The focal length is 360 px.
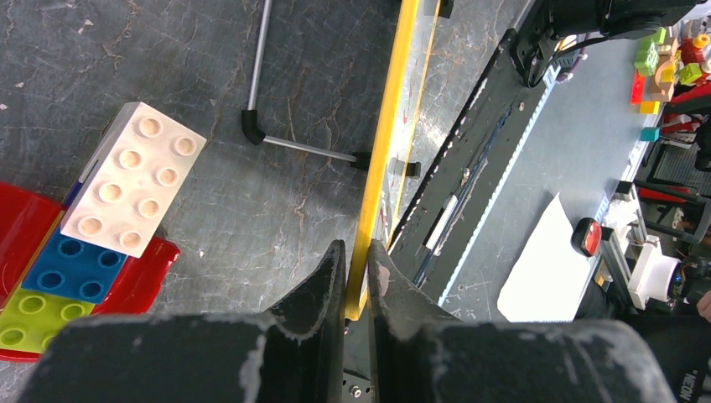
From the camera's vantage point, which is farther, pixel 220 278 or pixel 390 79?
pixel 220 278

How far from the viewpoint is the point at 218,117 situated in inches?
9.73

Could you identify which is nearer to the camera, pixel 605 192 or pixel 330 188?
pixel 330 188

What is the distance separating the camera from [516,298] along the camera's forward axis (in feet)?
1.858

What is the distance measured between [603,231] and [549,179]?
0.270m

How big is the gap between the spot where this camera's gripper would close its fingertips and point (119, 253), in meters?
0.117

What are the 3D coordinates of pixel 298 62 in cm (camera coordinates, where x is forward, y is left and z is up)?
(27.5, 4.8, 10.6)

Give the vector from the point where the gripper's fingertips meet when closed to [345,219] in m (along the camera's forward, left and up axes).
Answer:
(0.183, 0.013, 0.003)

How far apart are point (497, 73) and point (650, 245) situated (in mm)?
732

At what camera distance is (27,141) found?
190 mm

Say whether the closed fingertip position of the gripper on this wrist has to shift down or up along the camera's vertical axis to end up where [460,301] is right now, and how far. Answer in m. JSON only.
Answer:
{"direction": "down", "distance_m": 0.111}

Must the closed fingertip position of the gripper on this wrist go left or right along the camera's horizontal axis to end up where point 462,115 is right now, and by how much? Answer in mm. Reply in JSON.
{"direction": "right", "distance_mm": 116}

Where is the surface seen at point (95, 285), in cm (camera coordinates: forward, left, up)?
(17.2, 12.7, -3.9)

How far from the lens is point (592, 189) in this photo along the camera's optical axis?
2.218ft

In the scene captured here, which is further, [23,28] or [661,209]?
[661,209]

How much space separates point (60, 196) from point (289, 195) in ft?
0.472

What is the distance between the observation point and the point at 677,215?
143.78 inches

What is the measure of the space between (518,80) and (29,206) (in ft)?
1.598

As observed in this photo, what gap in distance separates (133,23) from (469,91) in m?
0.323

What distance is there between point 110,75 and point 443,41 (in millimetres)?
292

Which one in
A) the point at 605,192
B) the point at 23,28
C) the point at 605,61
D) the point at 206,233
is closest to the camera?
the point at 23,28

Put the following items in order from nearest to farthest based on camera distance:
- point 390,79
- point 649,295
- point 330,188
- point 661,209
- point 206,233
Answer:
point 390,79, point 206,233, point 330,188, point 649,295, point 661,209

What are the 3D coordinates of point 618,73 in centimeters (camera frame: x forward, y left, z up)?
(65.1, -46.6, 23.4)

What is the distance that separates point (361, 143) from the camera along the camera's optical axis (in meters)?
0.327

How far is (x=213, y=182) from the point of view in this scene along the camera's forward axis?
0.833 ft

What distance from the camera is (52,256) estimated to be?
0.160 meters

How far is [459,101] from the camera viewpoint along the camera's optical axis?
0.399 m
